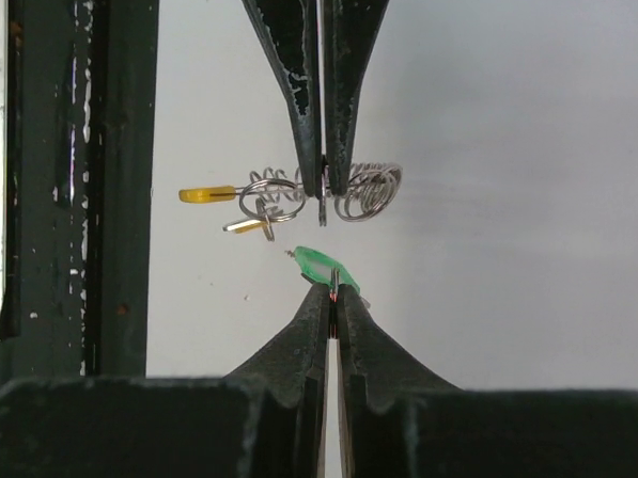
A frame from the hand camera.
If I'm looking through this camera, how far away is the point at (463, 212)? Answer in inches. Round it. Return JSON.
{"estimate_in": 15}
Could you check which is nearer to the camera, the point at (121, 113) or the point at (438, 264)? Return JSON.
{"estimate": "point at (121, 113)"}
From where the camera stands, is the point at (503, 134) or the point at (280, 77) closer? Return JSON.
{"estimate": "point at (280, 77)"}
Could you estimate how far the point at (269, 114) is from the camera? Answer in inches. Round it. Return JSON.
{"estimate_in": 13}
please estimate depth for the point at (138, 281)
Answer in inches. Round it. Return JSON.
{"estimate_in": 13}
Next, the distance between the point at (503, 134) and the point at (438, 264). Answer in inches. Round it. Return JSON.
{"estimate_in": 5}
